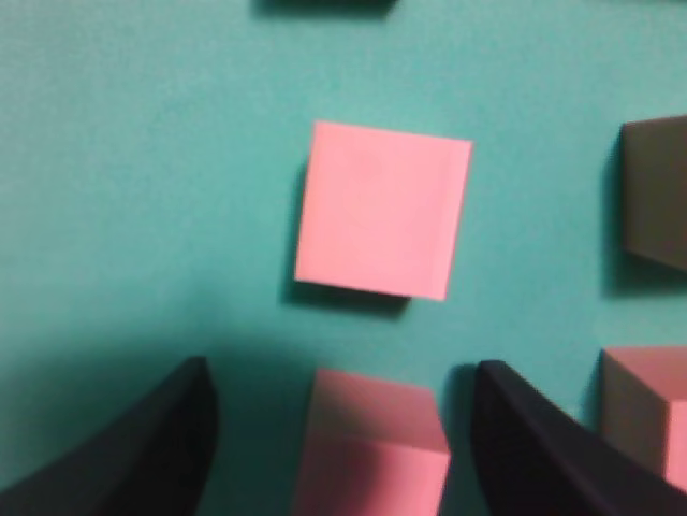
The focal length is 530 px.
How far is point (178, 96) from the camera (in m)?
0.129
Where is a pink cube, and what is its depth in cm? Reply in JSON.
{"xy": [644, 414], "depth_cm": 11.4}
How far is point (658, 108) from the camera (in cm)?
12.4
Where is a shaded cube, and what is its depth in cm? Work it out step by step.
Location: (655, 194)
Endpoints: (653, 119), (653, 259)
Size in the image = 259 - 119 = 140 px
Physical size ~ 3.0 cm
Distance from the camera = focal length * physical size / size in the image = 530 * 3.0 / 140 = 11.4 cm
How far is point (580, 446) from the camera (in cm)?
8.2
